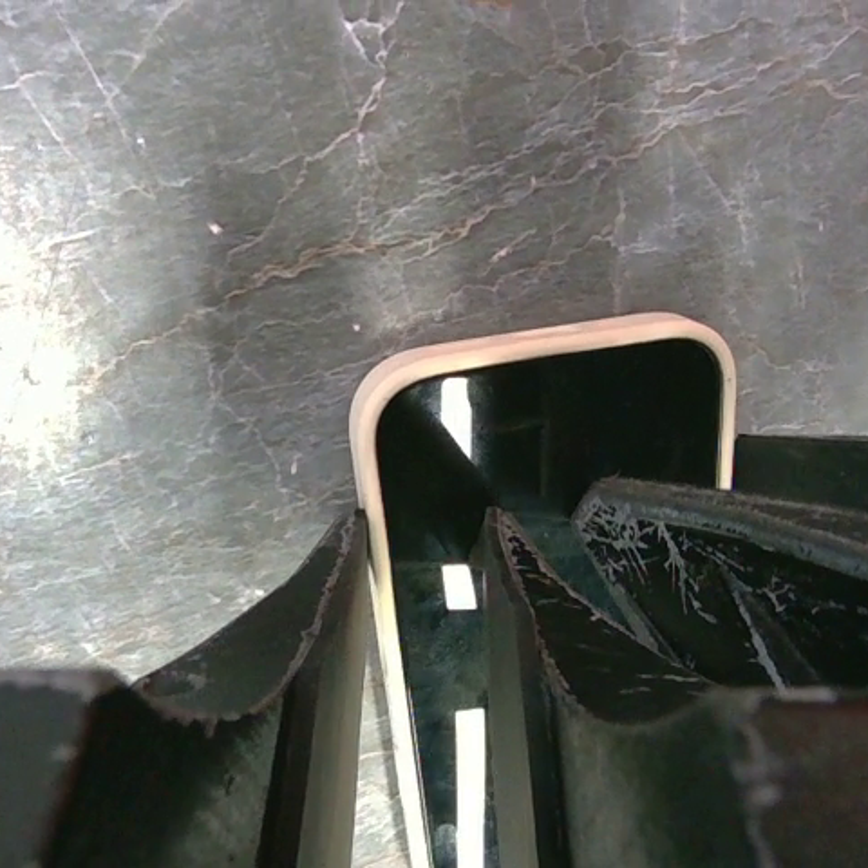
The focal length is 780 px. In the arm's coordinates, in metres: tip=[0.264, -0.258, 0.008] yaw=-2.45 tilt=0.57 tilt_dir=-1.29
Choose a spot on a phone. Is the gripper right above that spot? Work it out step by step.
Phone: pixel (507, 416)
Spot straight below the gripper: (425, 528)
Gap right in the image ≈ 0.016 m
Gap up in the image ≈ 0.021 m
Image right, in the arm's axes = (cos(yaw), sin(yaw)) = (cos(-2.45), sin(-2.45)) = (-0.770, -0.638)
Image up, in the arm's axes = (-sin(yaw), cos(yaw)) = (0.638, -0.770)
Move = gap right × image right + gap up × image up = 0.016 × (-0.770, -0.638) + 0.021 × (0.638, -0.770) = (0.001, -0.026) m
Goal = tip + move = (0.264, -0.258) + (0.001, -0.026) = (0.265, -0.284) m
Length of the move = √(0.001² + (-0.026)²) = 0.026 m
Lined up (within 0.02 m)? 0.026 ≥ 0.02, so no
